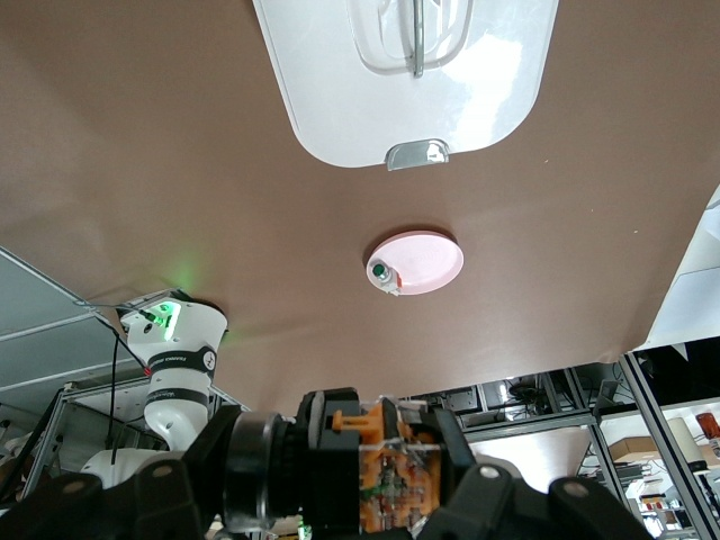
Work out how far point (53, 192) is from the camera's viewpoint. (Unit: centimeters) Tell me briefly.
Maybe 65.0 cm.
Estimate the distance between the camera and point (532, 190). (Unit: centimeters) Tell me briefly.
Around 71.3 cm.
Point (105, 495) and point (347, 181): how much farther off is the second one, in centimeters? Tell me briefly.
Looks like 56.5 cm.
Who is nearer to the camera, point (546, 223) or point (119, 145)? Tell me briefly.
point (119, 145)
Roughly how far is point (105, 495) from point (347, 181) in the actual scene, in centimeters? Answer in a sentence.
The distance is about 60.0 cm.
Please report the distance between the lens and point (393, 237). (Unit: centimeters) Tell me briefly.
Depth: 77.6 cm.
